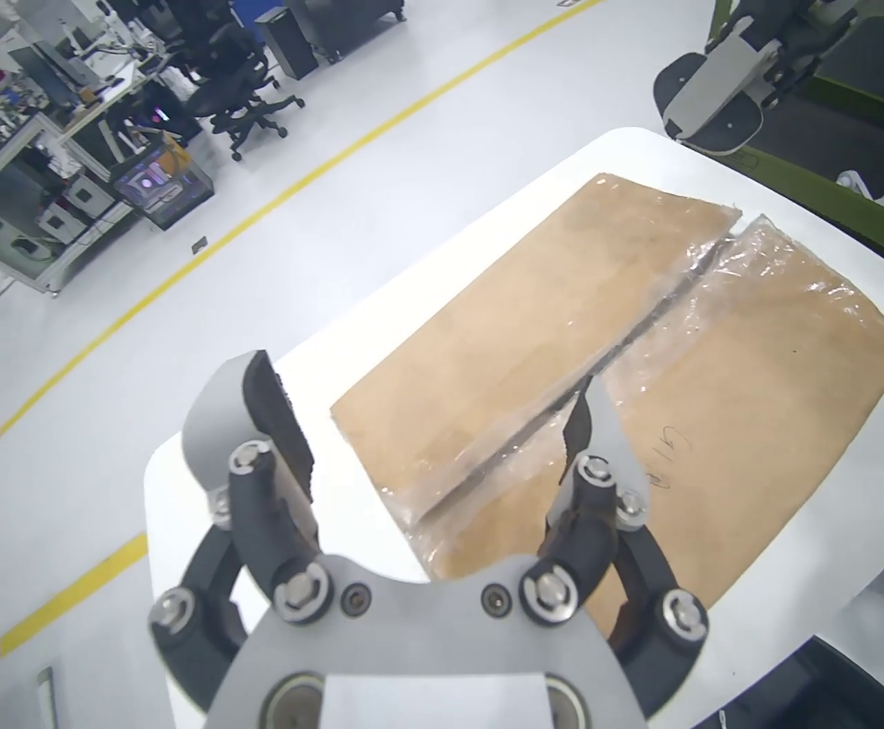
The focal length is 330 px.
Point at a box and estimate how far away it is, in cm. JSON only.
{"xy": [551, 326], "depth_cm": 22.9}
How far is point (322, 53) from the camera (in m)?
2.65
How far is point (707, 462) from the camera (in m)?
0.17
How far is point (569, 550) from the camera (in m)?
0.07
